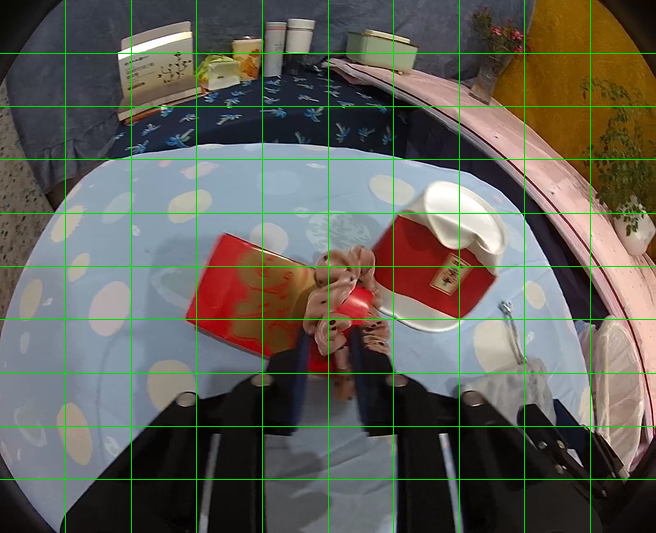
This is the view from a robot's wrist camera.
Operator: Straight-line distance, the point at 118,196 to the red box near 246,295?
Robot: Roughly 236mm
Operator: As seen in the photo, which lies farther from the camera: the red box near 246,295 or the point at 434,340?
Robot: The point at 434,340
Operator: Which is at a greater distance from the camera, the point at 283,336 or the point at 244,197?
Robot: The point at 244,197
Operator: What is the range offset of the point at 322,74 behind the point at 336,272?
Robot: Roughly 538mm
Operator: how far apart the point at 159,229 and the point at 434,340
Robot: Roughly 236mm
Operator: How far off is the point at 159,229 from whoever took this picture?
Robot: Roughly 182mm
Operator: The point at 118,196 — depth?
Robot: Roughly 205mm
